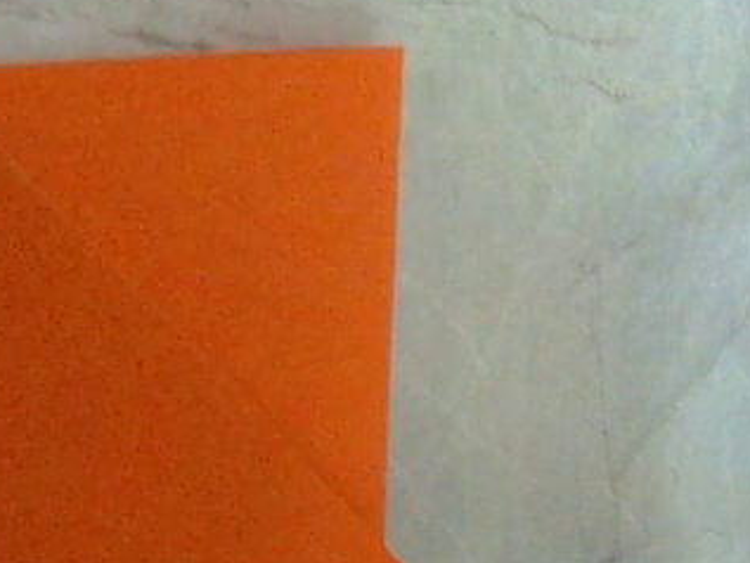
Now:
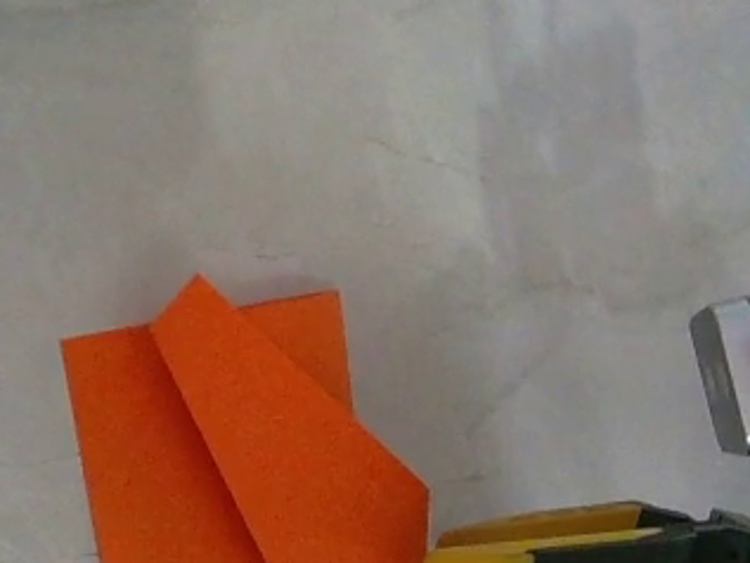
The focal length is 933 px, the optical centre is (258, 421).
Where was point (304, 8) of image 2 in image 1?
out of view
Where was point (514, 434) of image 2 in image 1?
[690, 451]
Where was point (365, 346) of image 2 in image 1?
[450, 314]
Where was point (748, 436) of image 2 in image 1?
moved
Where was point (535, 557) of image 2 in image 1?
moved
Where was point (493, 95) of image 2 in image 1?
out of view
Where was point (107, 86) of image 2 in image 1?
out of view
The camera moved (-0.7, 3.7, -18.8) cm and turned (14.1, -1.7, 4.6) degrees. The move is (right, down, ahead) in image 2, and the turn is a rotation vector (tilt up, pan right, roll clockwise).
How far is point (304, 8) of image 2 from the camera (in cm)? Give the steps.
In image 1: out of view, so can't triangulate
Depth by eye ≈ 28.0 cm
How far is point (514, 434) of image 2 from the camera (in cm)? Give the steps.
In image 1: (690, 451)
Lens distortion: small
With the camera's turn undone = (690, 451) rotated by (-14.1, 1.7, -4.6) degrees = (751, 651)
Shift in x = 751 − 514 = 237 px
Pixels from centre = 751 − 258 = 493 px
Depth = (focal length × move right − pixels from centre × move ahead) / shift = (933 × (-0.7) − 493 × (-18.8)) / 237 = (-653.1 − (-9268.4)) / 237 = 8615.3 / 237 = 36.4 cm
